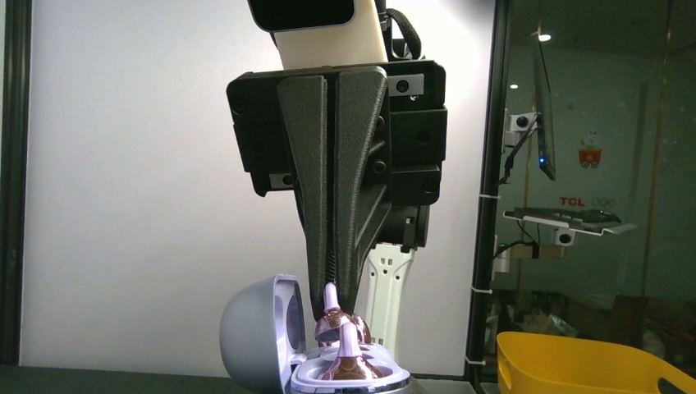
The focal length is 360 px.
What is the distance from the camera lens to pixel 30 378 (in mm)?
705

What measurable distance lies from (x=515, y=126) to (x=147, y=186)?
79.7cm

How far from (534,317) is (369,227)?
9.767 feet

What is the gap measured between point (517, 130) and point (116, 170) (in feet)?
2.825

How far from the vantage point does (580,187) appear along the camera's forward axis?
8.283ft

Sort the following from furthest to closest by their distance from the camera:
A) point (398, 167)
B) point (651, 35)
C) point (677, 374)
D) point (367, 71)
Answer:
point (651, 35) → point (677, 374) → point (398, 167) → point (367, 71)

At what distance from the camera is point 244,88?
156 millimetres

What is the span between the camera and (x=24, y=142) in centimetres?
75.2

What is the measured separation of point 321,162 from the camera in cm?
12.8

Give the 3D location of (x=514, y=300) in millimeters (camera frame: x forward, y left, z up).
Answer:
(2654, -1219, -749)

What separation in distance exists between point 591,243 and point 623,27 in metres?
1.540

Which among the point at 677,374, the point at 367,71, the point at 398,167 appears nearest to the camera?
the point at 367,71

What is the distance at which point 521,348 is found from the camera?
751 millimetres

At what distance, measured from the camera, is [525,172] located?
2532mm

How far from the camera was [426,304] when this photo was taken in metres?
0.794

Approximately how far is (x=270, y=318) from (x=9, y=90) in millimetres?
976

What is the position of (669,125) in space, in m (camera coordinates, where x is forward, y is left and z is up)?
(2.487, -2.243, 0.526)

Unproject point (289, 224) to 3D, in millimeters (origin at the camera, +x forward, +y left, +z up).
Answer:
(777, 134, -54)

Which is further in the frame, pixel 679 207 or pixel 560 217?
pixel 679 207

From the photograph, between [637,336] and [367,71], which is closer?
[367,71]

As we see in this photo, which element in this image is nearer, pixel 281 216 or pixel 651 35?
pixel 281 216

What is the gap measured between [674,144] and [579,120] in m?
0.694

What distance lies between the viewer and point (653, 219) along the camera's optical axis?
2.529 metres
